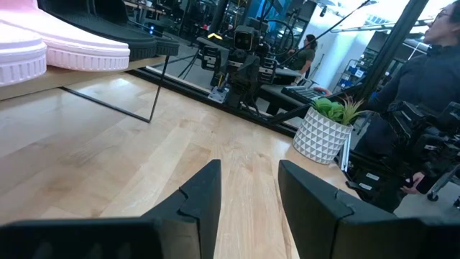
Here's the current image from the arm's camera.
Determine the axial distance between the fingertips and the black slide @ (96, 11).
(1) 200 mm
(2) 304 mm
(2)
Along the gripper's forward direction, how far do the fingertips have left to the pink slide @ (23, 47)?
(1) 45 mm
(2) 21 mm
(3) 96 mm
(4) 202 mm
(1)
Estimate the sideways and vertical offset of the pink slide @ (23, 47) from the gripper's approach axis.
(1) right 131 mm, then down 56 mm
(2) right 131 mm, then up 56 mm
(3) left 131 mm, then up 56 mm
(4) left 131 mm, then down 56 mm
(3)
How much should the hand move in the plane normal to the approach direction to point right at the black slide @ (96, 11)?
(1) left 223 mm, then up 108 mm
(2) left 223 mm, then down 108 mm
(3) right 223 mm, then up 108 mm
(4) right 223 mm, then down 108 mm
(1)
